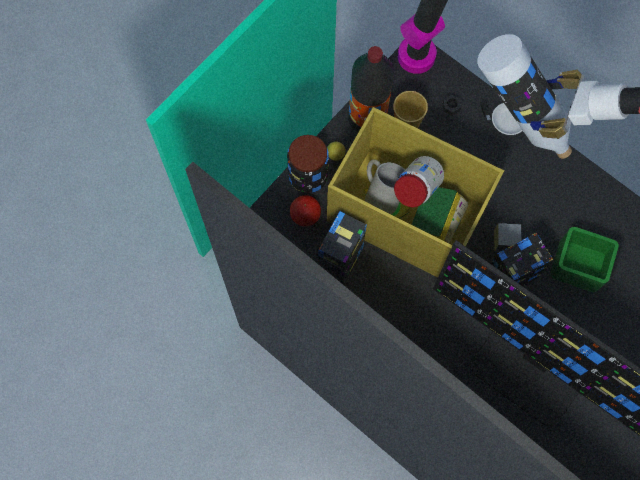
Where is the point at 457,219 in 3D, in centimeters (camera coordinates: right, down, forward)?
(29.9, -4.5, 211.0)

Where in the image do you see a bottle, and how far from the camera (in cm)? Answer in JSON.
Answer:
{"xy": [369, 86], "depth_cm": 200.9}

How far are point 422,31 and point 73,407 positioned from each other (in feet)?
5.165

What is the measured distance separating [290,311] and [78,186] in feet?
4.181

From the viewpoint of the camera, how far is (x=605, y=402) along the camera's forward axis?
192.5 centimetres

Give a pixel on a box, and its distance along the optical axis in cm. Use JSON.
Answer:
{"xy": [342, 246], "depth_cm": 197.9}

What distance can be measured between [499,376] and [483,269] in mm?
399

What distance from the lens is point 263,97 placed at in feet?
8.349

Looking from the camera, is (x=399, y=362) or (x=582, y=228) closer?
(x=399, y=362)

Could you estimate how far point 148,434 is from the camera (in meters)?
2.894

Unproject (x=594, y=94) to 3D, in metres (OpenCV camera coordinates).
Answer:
(0.497, -0.263, 1.758)

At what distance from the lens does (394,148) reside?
213.4 centimetres

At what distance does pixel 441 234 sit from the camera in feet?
6.703

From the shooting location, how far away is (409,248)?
6.741 feet

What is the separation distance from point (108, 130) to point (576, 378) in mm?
1859

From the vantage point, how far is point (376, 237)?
6.888 ft

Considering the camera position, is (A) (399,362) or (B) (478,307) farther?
(B) (478,307)

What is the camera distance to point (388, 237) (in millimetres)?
2059
